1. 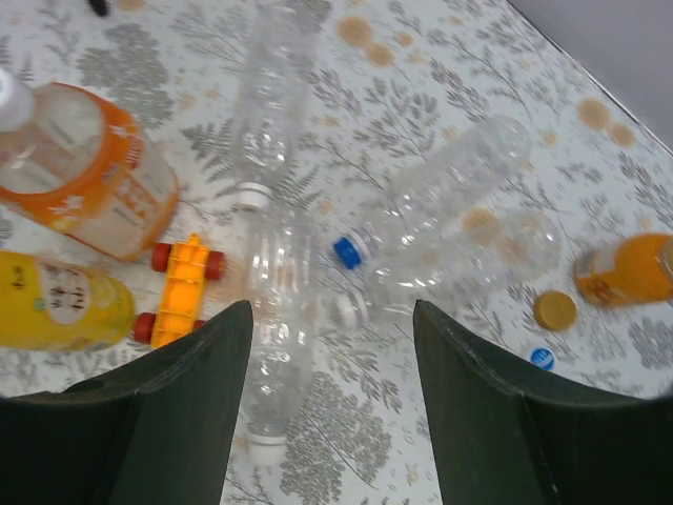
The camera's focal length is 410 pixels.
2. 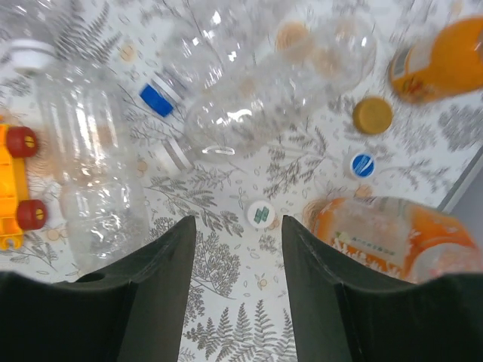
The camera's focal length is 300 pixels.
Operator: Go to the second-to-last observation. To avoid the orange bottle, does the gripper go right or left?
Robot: left
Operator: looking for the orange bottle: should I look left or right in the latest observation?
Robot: right
